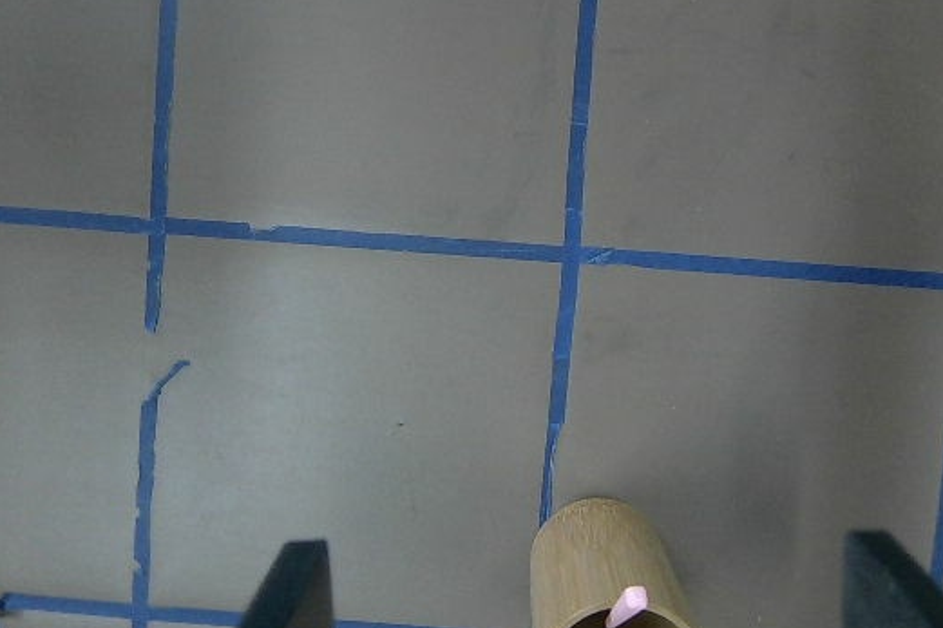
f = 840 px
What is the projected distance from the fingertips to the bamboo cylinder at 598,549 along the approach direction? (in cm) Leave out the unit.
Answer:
26.6
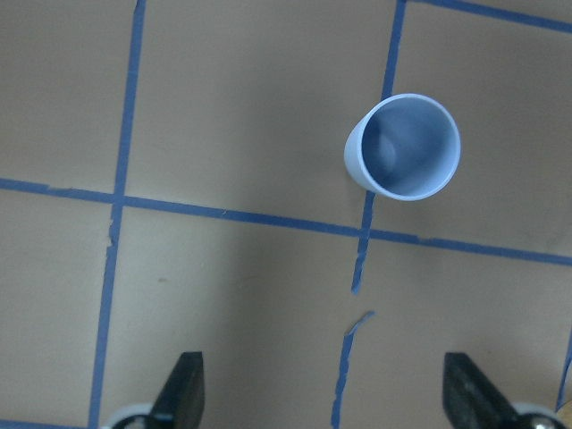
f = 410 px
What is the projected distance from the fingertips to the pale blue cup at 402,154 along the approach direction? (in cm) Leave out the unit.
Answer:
26.5
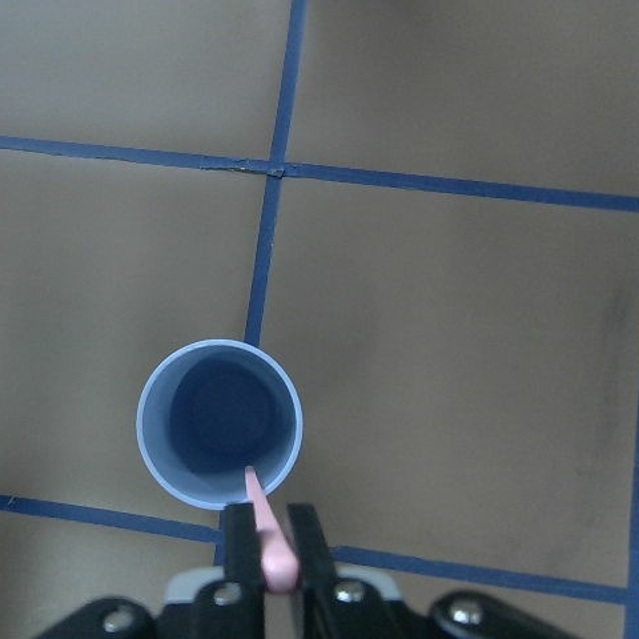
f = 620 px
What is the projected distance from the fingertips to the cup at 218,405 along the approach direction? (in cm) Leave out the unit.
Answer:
23.4
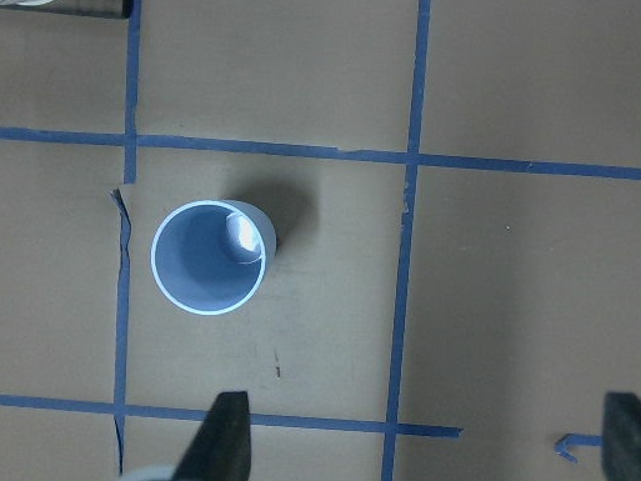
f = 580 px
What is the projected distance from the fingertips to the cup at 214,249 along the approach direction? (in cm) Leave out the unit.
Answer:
33.3
